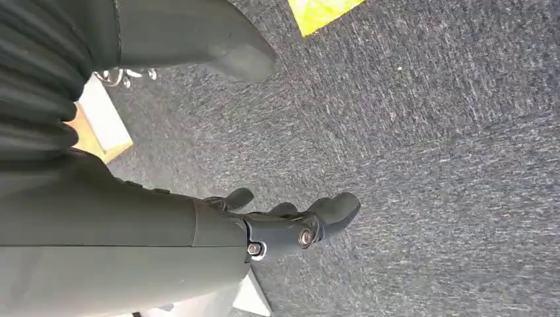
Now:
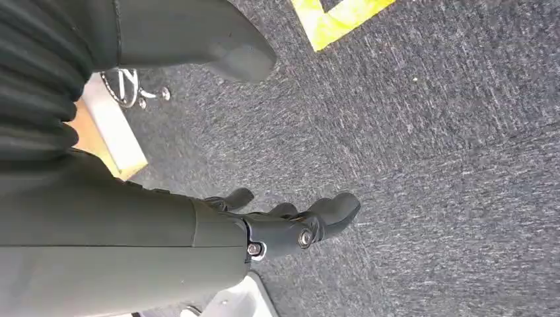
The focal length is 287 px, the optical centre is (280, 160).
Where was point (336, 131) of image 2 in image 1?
[322, 117]
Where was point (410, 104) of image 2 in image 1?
[394, 93]
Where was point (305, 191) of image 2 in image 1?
[290, 174]
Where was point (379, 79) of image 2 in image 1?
[365, 67]
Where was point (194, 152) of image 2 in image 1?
[180, 133]
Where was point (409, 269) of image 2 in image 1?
[387, 249]
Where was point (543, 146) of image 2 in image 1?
[513, 137]
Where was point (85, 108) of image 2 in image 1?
hidden
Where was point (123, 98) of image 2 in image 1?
[106, 77]
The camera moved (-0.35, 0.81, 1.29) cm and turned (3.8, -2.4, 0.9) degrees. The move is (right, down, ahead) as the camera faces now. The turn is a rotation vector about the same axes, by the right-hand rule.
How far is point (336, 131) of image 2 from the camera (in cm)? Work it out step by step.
In image 1: (322, 117)
Lens distortion: small
With the camera's turn undone = (322, 117) rotated by (-3.8, 2.4, -0.9) degrees = (333, 135)
Parallax in y = 135 - 131 = 4 px, too small to triangulate
Estimated depth ≈ 67.6 cm
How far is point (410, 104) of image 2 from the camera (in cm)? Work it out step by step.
In image 1: (394, 93)
Lens distortion: small
With the camera's turn undone = (394, 93) rotated by (-3.8, 2.4, -0.9) degrees = (406, 110)
Parallax in y = 110 - 104 = 6 px, too small to triangulate
Estimated depth ≈ 56.0 cm
